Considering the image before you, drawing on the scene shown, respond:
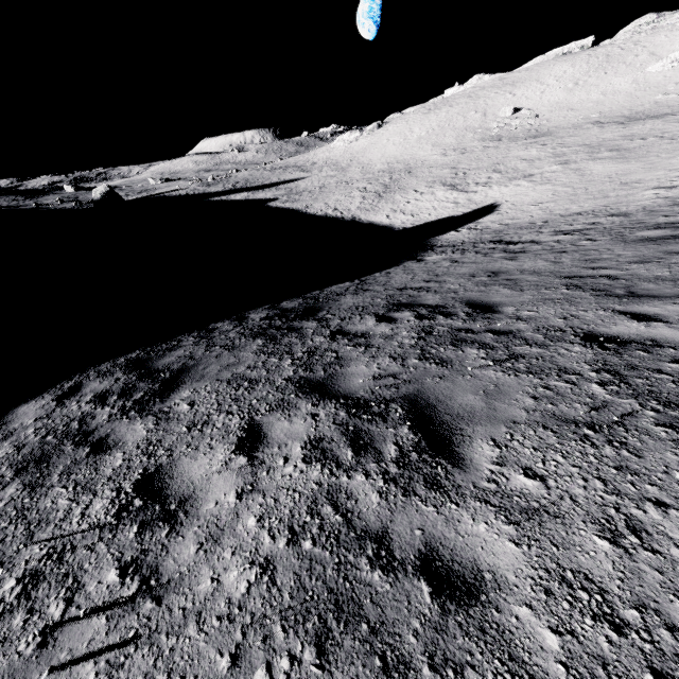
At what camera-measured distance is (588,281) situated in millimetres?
7414

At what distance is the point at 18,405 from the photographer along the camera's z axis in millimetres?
5629

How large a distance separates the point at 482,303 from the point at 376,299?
292 cm

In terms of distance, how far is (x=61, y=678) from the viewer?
201 cm

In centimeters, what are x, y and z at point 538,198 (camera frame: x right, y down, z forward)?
(1563, -1104, 2667)

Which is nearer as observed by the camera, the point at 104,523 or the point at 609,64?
the point at 104,523

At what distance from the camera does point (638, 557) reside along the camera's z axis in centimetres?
208

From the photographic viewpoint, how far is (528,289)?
7609 mm

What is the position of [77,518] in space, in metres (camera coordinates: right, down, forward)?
(-2.43, 1.66, 3.16)

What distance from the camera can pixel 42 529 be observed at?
10.2ft

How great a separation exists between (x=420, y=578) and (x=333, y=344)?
14.0 feet

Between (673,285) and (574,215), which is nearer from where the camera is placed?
(673,285)

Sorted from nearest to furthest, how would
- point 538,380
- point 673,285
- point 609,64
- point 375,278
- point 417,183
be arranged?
point 538,380, point 673,285, point 375,278, point 417,183, point 609,64

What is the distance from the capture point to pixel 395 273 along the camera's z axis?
14.0 metres

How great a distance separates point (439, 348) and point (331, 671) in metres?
4.08

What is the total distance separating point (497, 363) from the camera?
4.49m

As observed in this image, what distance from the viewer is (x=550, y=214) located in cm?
2180

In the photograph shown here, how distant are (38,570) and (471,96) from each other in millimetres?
84442

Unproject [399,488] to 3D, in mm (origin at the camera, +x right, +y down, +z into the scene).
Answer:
(505, 1255, 2859)

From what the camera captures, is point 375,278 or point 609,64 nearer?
point 375,278

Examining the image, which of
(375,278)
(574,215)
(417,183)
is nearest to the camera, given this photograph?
(375,278)

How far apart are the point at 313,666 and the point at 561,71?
82011 mm

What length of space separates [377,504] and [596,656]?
1459 millimetres
